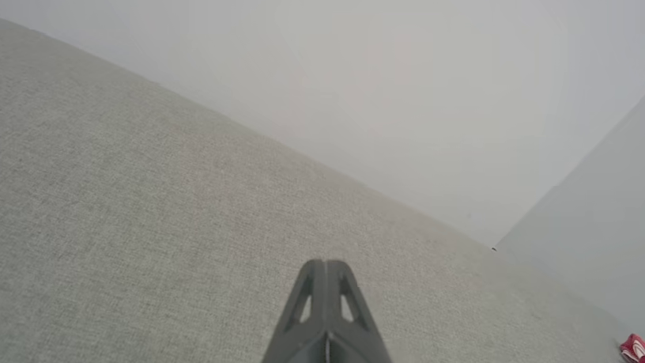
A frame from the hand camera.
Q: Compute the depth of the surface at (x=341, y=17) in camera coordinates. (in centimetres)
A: Somewhere near 64.0 cm.
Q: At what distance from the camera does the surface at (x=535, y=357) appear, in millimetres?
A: I'd estimate 351 mm.
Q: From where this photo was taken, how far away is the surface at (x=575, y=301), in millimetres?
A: Its depth is about 545 mm.
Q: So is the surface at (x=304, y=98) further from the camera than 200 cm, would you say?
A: no
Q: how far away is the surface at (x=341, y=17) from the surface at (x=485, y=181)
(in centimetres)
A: Roughly 42.9 cm.
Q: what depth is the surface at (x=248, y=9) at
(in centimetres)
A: About 63.7 cm.
